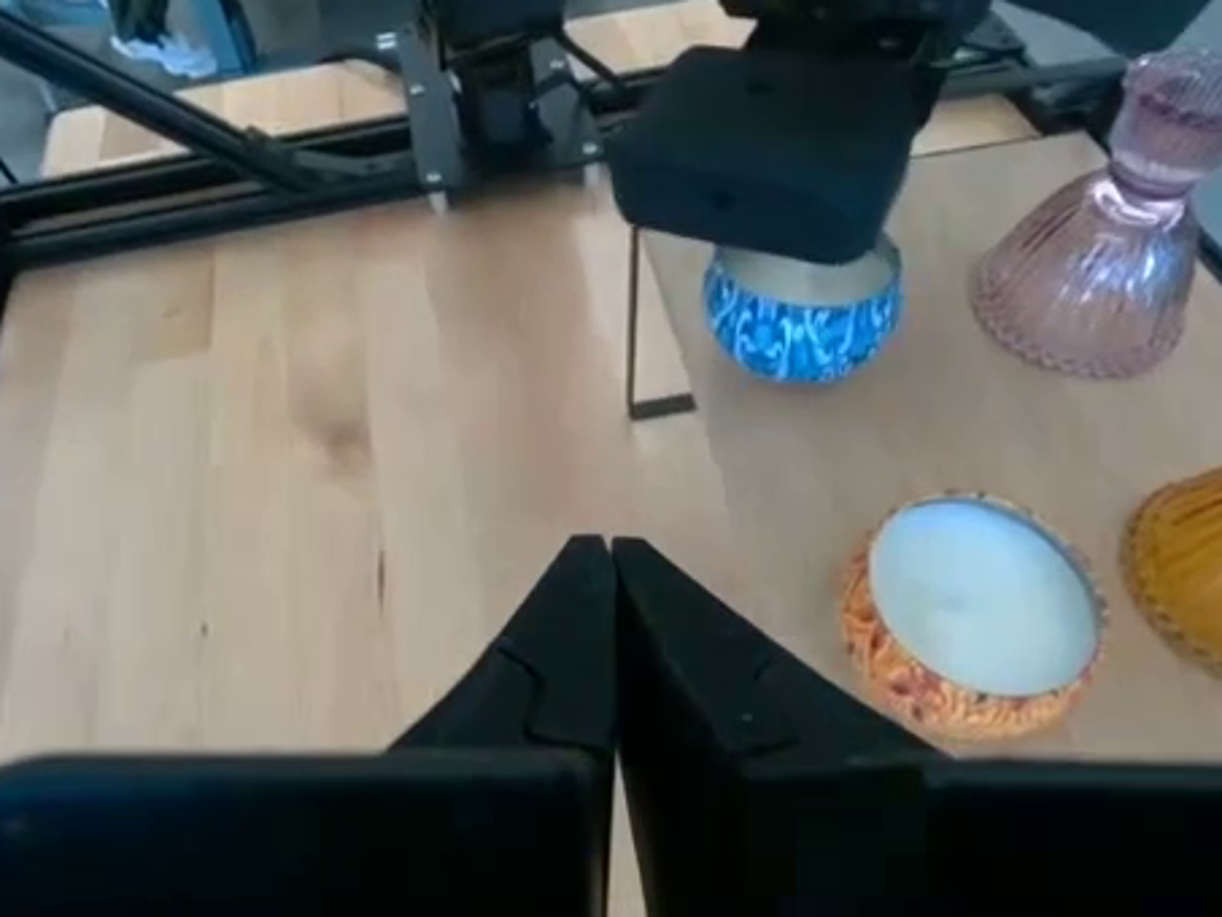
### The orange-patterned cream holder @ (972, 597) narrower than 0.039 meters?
nope

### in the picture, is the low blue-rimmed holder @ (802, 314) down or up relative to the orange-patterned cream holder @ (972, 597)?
up

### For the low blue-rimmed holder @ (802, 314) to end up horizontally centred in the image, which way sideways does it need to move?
left

